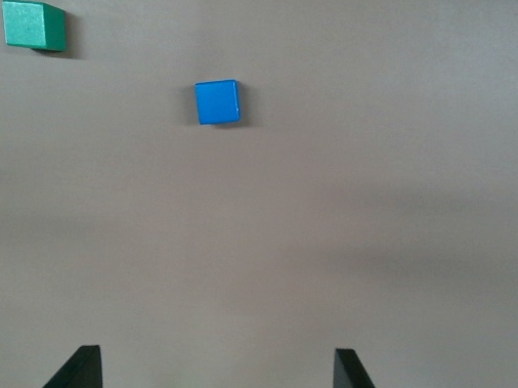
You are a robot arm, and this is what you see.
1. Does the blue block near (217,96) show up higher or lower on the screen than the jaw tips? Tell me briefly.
The blue block near (217,96) is higher in the shot.
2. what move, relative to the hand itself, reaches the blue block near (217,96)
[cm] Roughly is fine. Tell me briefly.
That's 2 cm left, 16 cm up and 34 cm forward.
